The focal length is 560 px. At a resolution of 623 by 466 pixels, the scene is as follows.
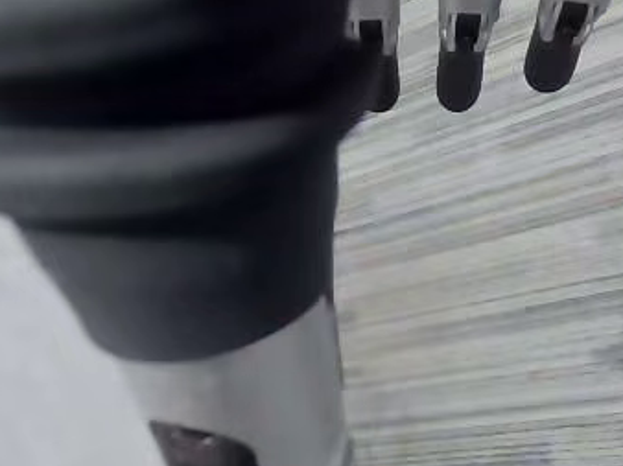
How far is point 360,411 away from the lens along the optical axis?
701mm

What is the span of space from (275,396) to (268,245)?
0.022m

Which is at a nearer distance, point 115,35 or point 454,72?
point 115,35

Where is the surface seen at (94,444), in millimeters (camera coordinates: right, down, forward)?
(-185, 184, 518)

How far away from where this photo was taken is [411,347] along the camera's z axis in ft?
2.210

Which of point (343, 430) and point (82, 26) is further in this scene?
point (343, 430)

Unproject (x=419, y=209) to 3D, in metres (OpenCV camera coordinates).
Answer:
(0.136, -0.030, 0.703)

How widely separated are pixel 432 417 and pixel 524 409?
111mm

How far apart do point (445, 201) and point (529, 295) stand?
15.8 cm

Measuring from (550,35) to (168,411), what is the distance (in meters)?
0.150

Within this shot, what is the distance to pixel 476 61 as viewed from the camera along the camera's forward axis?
0.191m

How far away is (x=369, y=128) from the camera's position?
2.546 feet

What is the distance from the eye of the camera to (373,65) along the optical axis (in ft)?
0.202

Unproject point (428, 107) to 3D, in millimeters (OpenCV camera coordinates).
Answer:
(152, -164, 723)

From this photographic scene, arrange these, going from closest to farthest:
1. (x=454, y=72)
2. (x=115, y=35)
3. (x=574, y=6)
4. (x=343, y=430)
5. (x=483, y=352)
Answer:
(x=115, y=35)
(x=343, y=430)
(x=574, y=6)
(x=454, y=72)
(x=483, y=352)

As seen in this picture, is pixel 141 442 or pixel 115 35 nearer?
pixel 115 35

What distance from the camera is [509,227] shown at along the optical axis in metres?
0.621

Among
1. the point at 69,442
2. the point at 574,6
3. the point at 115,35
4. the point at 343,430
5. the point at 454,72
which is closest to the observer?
the point at 115,35

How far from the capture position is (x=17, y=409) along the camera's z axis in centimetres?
47.9

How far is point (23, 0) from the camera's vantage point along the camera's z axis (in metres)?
0.041

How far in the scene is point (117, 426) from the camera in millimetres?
539

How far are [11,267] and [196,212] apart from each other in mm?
515

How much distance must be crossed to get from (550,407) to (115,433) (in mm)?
421
